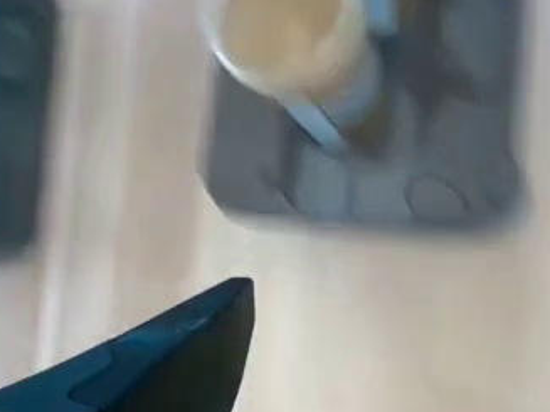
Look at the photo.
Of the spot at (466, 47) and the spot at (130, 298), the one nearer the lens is the spot at (466, 47).
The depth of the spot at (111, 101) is 34.6 cm.
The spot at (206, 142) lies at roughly 32.6 cm from the camera.
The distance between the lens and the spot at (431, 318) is 27.9 cm.
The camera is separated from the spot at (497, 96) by 27.8 cm.
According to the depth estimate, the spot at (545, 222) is 26.6 cm from the camera.
